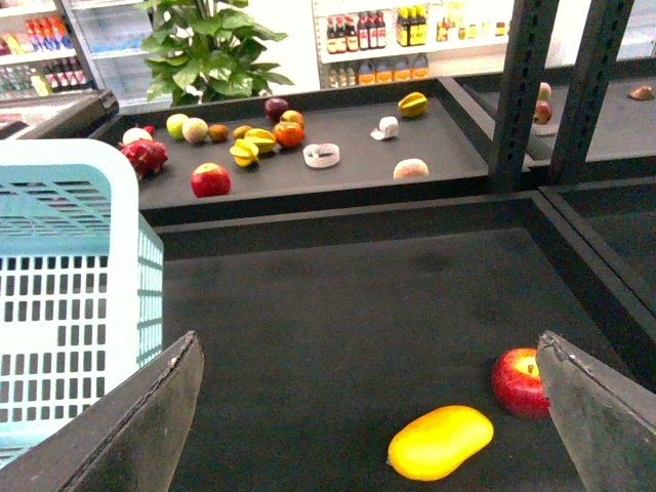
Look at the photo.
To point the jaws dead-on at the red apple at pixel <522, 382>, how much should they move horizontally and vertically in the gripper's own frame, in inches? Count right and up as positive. [+8.3, -11.5]
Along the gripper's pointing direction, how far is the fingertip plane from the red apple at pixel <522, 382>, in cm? 24.9
